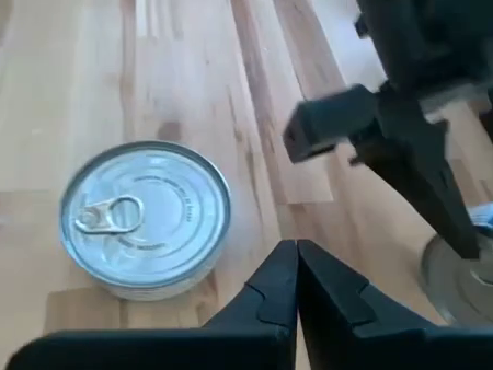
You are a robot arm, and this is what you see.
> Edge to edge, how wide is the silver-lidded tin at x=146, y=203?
0.08 meters
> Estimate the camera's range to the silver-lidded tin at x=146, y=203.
0.19 meters
